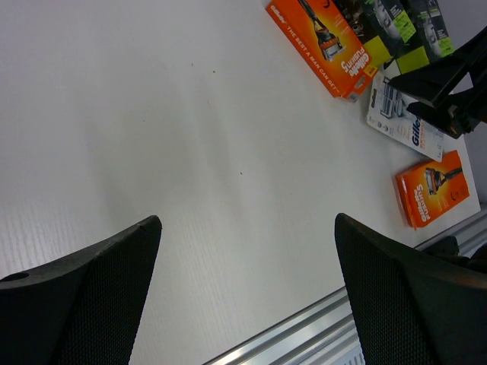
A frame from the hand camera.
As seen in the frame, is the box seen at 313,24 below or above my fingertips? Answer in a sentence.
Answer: In the frame, the box seen at 313,24 is above the fingertips.
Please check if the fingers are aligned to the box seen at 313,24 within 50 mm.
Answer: No
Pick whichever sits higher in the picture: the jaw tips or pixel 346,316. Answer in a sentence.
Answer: In the picture, the jaw tips appear higher than pixel 346,316.
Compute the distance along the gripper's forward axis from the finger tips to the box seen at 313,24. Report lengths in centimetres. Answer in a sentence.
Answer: Moving straight along its axis, the tool tip reaches the level of the box seen at 313,24 after 38.9 cm.
